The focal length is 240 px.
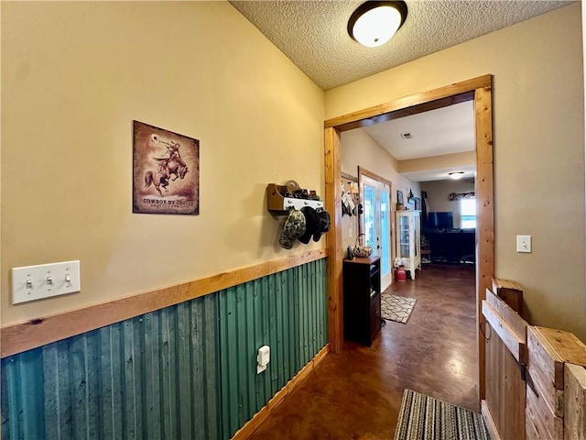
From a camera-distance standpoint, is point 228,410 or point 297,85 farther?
point 297,85

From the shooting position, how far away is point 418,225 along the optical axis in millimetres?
6465

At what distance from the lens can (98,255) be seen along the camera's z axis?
939mm

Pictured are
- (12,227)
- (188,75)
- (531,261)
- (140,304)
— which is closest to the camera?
(12,227)

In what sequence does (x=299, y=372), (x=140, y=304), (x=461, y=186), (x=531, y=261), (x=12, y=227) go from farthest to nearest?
(x=461, y=186), (x=299, y=372), (x=531, y=261), (x=140, y=304), (x=12, y=227)

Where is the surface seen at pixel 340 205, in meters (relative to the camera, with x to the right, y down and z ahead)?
(0.53, -0.16, 2.65)

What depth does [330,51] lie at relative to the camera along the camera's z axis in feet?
6.44

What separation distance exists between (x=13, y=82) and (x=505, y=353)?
2430 mm

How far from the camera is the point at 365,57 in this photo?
201 cm

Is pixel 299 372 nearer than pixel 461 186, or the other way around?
pixel 299 372

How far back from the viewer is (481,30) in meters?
1.74

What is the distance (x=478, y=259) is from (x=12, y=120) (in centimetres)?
260

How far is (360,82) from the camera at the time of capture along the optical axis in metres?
2.32

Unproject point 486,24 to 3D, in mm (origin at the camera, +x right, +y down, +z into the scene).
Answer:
(1372, -1385, 1680)

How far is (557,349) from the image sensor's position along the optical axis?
798 mm

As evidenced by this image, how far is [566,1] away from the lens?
1497 millimetres

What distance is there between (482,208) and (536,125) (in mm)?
613

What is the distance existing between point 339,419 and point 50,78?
2.41m

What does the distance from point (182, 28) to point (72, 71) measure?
0.63 m

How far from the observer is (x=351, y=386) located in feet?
6.66

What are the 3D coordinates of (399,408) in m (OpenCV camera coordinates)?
(0.81, 1.42, 1.79)

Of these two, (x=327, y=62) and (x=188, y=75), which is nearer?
(x=188, y=75)

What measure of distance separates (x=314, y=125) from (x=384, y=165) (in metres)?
2.91
